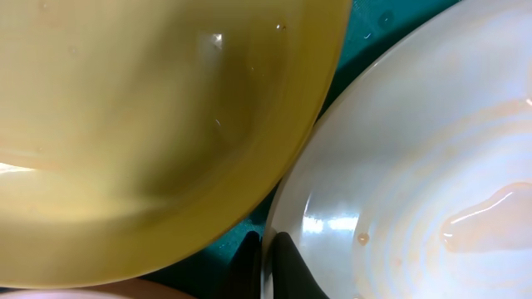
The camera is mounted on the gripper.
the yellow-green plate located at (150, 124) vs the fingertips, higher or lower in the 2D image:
higher
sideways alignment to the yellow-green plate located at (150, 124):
3.7cm to the left
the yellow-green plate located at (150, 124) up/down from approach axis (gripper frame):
4.1cm up
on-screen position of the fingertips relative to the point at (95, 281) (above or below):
above
